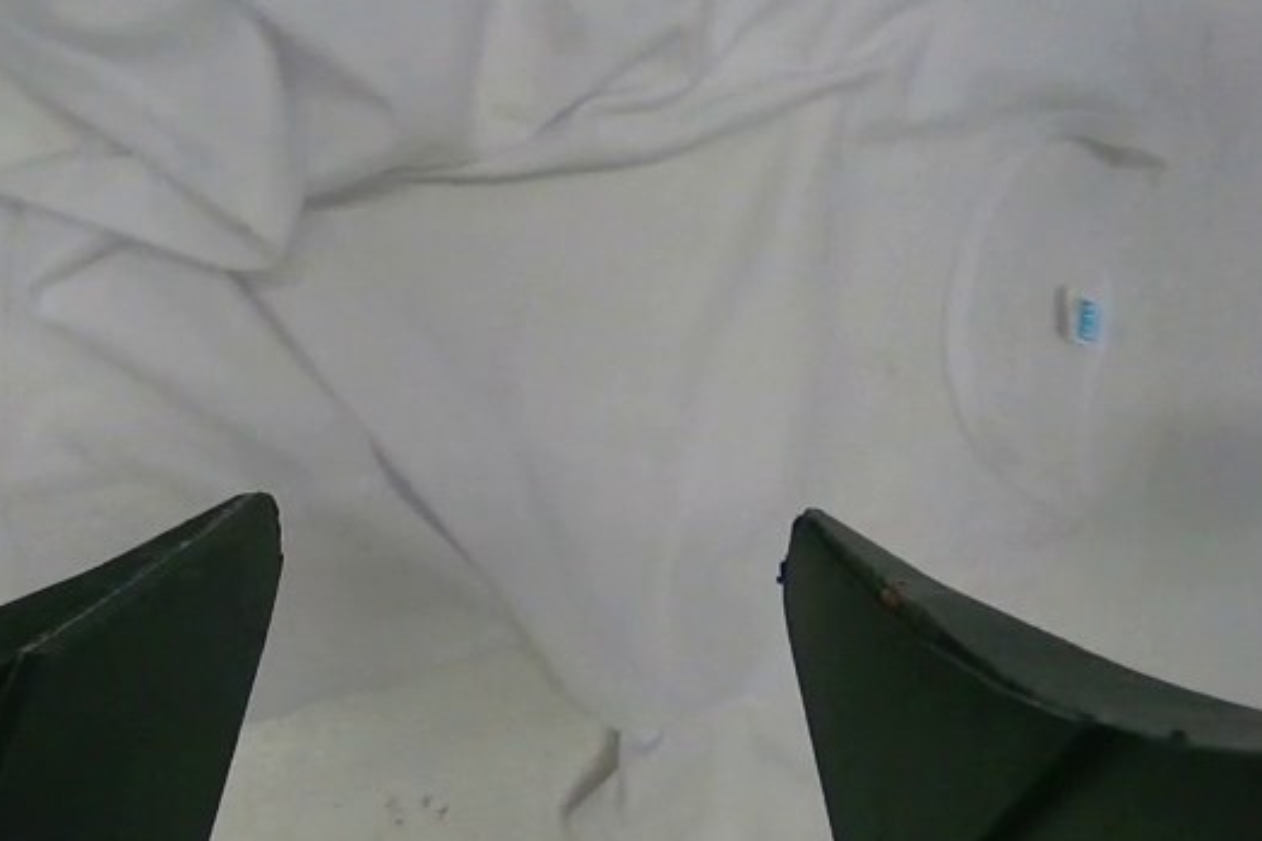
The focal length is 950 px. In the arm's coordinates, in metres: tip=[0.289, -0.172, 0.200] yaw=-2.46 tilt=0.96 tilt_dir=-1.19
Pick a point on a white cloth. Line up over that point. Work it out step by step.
White cloth: pixel (573, 205)
Spot straight below the gripper: (337, 471)
Gap right in the image: about 0.086 m
Gap up in the image: about 0.098 m
Image right, in the arm's axes = (cos(yaw), sin(yaw)) = (cos(-2.46), sin(-2.46)) = (-0.777, -0.630)
Image up, in the arm's axes = (-sin(yaw), cos(yaw)) = (0.630, -0.777)
Move = gap right * image right + gap up * image up = 0.086 * (-0.777, -0.630) + 0.098 * (0.630, -0.777) = (-0.005, -0.130) m
New position = tip + move = (0.289, -0.172) + (-0.005, -0.130) = (0.284, -0.302) m
Distance to move = sqrt((-0.005)^2 + (-0.130)^2) = 0.130 m
Already lined up (within 0.02 m)? 0.130 >= 0.02, so no
